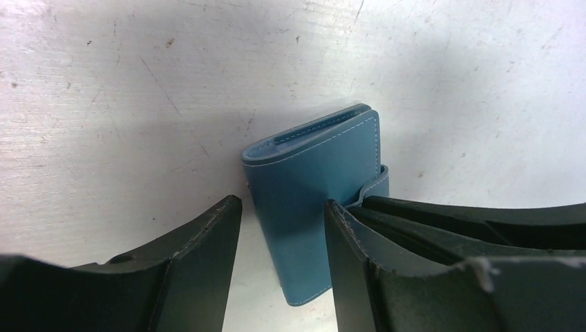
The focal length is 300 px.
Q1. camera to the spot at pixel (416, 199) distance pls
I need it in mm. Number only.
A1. 224

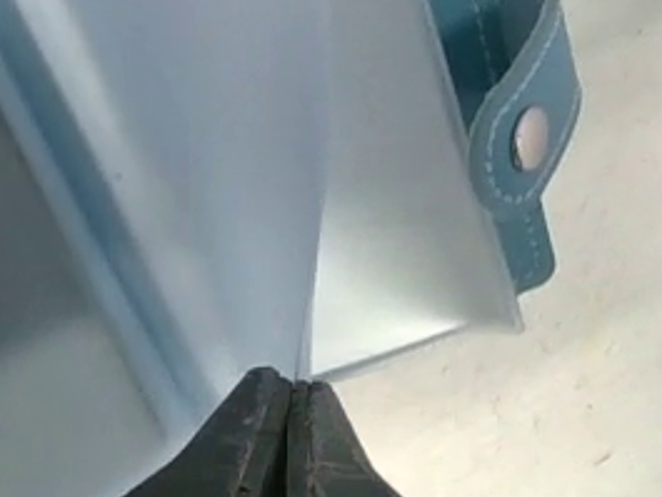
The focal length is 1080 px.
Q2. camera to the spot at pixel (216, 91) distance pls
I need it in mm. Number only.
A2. 169

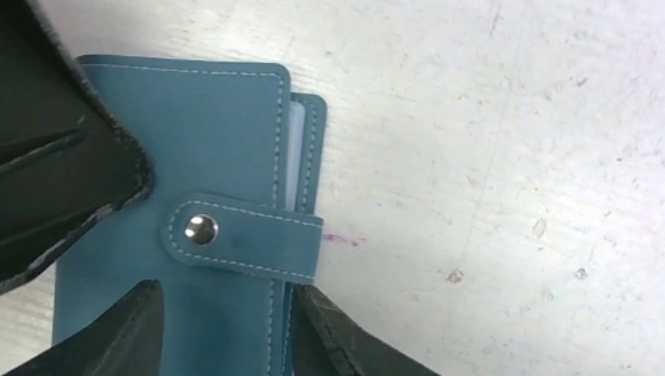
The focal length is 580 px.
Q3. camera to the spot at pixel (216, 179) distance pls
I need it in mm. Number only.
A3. 175

